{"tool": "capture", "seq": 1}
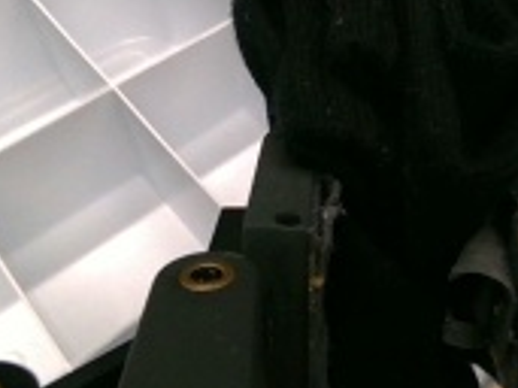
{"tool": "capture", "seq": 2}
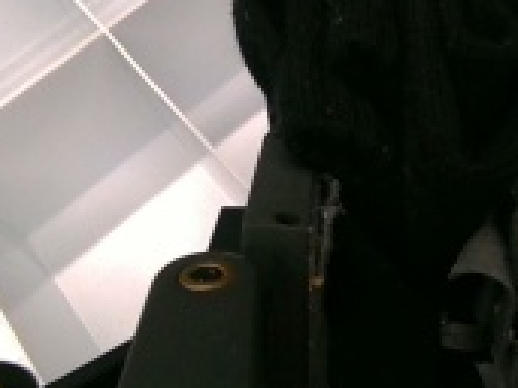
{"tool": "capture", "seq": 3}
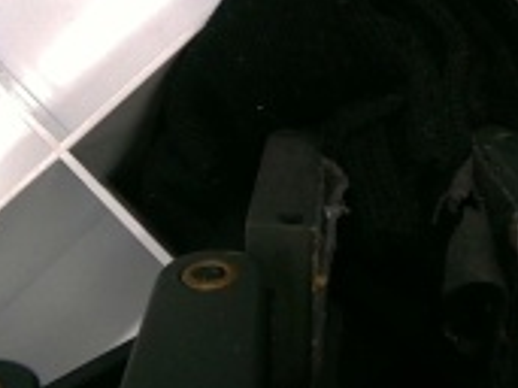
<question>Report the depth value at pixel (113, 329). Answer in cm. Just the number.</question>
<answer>14.2</answer>
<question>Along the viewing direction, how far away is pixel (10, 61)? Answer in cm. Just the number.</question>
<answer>14.9</answer>
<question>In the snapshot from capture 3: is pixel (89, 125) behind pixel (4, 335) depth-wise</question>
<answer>Nope</answer>
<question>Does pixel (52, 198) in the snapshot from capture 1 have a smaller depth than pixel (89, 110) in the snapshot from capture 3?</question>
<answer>Nope</answer>
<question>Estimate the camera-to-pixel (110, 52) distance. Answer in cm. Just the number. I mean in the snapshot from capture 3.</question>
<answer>15.0</answer>
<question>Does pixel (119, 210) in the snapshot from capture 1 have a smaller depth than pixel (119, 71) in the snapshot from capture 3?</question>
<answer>Nope</answer>
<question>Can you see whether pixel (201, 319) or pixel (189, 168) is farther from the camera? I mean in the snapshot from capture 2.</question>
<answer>pixel (189, 168)</answer>
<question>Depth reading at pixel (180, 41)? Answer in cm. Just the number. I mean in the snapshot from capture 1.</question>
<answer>31.0</answer>
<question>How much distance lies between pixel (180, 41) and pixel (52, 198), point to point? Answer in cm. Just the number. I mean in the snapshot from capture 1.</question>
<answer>9.8</answer>
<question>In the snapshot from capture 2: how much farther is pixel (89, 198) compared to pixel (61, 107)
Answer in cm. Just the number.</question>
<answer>3.2</answer>
